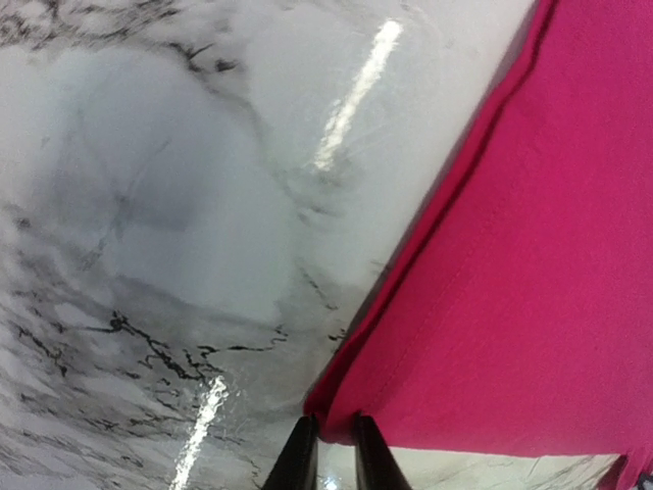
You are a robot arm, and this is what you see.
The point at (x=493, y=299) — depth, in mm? The point at (x=493, y=299) has a depth from the camera of 97 mm.
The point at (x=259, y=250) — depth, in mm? The point at (x=259, y=250) has a depth from the camera of 78 mm.
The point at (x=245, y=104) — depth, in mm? The point at (x=245, y=104) has a depth from the camera of 66 mm.
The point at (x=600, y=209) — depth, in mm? The point at (x=600, y=209) has a depth from the camera of 98 mm.
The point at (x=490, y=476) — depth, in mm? The point at (x=490, y=476) has a depth from the camera of 150 mm.
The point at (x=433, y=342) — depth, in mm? The point at (x=433, y=342) has a depth from the camera of 96 mm.
